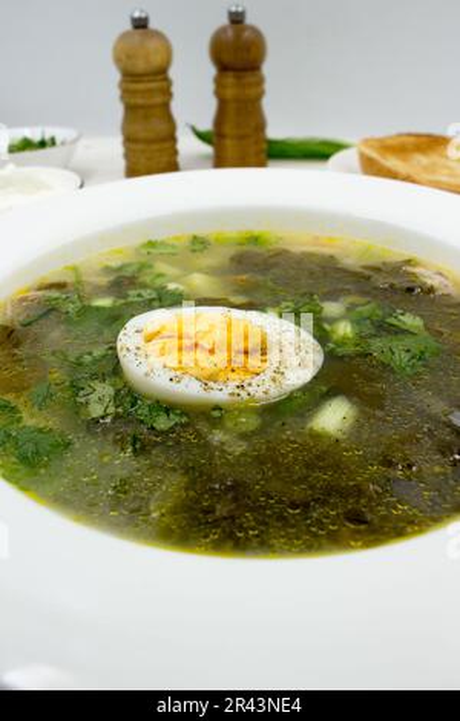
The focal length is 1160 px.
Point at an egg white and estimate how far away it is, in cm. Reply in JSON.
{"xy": [195, 391], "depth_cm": 30.2}
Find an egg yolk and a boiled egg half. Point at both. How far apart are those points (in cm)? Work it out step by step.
Egg yolk: at (209, 347), depth ≈ 31.8 cm
Boiled egg half: at (216, 356), depth ≈ 31.6 cm
Gap in the image plane ≈ 0.3 cm
Depth gap = 31.8 - 31.6 = 0.2 cm
Straight-line distance = √(gap in the image plane² + depth gap²) = √(0.3² + 0.2²) = 0.4 cm
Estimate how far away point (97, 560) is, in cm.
24.7
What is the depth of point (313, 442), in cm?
29.1
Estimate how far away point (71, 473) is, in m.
0.281
